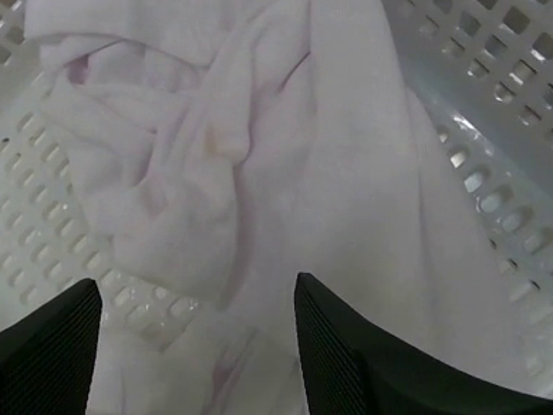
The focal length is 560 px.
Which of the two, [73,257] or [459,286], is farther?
[73,257]

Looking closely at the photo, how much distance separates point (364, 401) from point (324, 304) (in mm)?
41

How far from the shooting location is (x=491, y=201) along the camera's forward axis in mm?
195

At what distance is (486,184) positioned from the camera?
0.195 meters

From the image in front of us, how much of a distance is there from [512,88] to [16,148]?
191mm

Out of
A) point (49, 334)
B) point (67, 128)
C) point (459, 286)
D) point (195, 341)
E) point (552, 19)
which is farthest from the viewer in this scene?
point (67, 128)

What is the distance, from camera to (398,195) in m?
0.160

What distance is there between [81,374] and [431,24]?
0.154 meters

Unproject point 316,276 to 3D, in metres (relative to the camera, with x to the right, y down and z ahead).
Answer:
(0.011, 0.020, 0.168)

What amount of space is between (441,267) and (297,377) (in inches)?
2.34

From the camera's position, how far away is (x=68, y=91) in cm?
21.0

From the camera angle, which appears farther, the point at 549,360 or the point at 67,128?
the point at 67,128

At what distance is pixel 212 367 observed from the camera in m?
0.189

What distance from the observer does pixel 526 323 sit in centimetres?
19.2

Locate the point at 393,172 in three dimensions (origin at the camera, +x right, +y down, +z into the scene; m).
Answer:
(0.032, -0.010, 0.161)

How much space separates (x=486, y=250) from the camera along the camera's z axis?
0.174 m

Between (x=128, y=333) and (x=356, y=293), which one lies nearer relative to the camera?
(x=356, y=293)

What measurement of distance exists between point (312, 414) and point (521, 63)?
0.386 ft

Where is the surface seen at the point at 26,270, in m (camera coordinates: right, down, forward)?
(-0.106, 0.027, 0.226)

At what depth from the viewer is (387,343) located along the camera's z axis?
100 millimetres

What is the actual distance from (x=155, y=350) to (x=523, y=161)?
0.140m

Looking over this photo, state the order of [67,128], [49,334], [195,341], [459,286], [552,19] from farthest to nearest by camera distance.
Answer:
[67,128], [195,341], [459,286], [552,19], [49,334]

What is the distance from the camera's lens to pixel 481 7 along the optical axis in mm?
166
